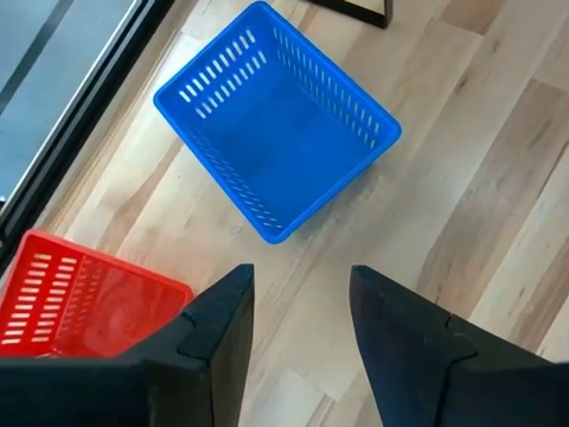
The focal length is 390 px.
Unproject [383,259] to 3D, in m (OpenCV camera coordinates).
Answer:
(0.073, 0.034, 0.288)

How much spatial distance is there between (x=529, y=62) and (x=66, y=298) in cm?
42.5

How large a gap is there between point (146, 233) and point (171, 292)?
5.9 centimetres

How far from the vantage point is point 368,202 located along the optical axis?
0.30m

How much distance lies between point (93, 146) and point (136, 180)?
64mm

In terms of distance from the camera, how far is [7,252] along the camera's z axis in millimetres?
348

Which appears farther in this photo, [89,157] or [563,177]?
[89,157]

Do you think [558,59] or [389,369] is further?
[558,59]

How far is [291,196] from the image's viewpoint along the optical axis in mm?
311

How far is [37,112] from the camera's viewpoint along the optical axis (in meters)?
1.47

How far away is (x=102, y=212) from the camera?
349 millimetres

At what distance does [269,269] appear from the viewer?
30.5 centimetres

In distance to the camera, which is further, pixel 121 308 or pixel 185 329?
pixel 121 308

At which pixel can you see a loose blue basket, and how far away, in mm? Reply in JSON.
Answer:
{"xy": [275, 119], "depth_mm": 327}

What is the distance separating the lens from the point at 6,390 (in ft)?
0.11

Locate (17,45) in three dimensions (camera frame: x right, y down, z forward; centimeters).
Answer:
(-112.0, -70.3, 156.7)

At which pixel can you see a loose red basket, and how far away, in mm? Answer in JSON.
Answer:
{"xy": [82, 303], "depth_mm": 334}

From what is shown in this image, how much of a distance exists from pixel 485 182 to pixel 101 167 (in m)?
0.33

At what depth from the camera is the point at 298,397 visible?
0.925ft
